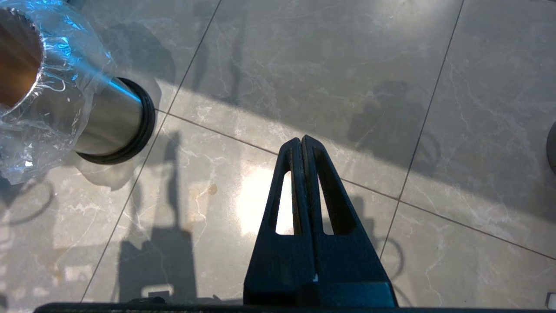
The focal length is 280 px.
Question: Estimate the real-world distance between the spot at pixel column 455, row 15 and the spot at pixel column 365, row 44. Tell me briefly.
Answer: About 22.8cm, straight-line.

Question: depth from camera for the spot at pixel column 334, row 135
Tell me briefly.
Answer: Approximately 64.4cm.

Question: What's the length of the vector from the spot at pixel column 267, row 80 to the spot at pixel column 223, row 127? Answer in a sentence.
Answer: They're about 15.6cm apart.

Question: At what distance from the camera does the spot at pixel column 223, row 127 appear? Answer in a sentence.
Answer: It's roughly 66.8cm from the lens.

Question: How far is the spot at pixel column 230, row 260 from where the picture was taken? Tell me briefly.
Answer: Looks like 61.4cm.

